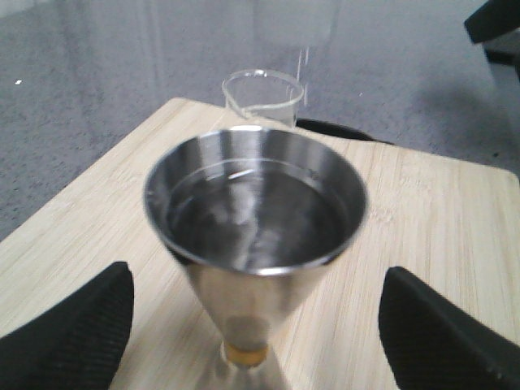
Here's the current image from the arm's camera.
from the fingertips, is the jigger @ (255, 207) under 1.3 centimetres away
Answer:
No.
